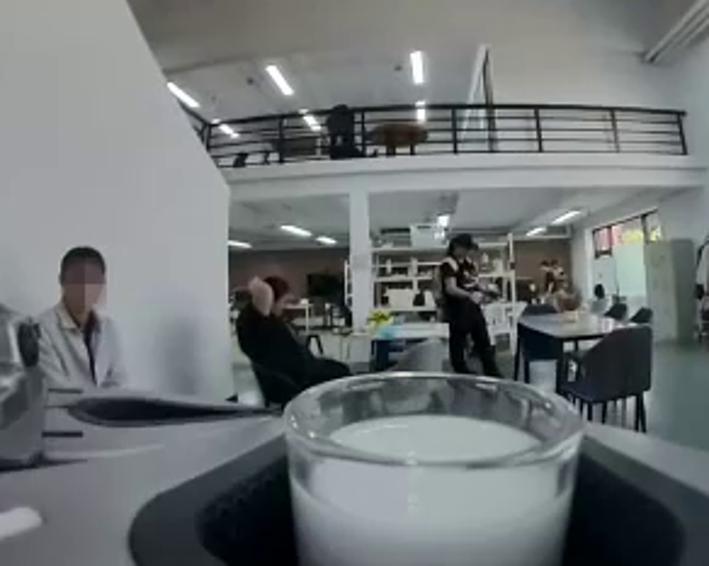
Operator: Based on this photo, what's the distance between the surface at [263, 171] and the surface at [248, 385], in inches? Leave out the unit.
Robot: 98.7
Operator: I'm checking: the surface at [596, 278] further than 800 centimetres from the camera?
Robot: No
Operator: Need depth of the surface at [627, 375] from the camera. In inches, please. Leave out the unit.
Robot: 57.8
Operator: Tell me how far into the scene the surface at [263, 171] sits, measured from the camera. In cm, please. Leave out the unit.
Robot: 450.9
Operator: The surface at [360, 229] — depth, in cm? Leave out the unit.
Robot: 433.8
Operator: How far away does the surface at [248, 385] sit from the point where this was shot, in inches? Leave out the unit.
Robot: 149.9
